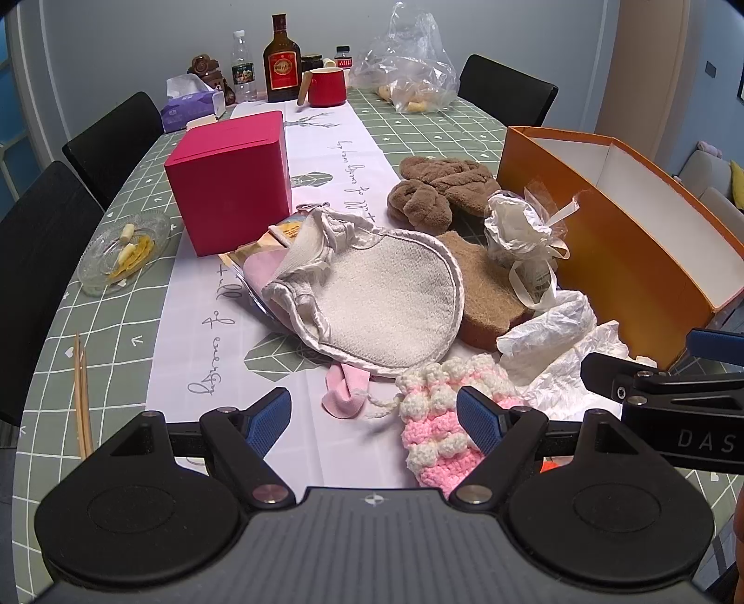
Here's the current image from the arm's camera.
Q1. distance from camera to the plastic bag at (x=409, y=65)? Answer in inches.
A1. Maybe 23.7 in.

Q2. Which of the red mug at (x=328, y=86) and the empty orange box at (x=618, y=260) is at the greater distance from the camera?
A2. It's the red mug.

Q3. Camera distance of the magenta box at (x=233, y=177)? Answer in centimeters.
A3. It's roughly 29.3 cm from the lens.

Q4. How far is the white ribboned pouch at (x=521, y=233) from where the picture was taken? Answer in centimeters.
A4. Somewhere near 24.9 cm.

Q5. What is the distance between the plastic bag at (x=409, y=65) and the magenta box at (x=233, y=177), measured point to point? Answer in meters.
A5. Roughly 0.545 m in a straight line.

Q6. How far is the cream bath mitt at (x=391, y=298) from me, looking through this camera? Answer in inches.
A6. About 11.1 in from the camera.

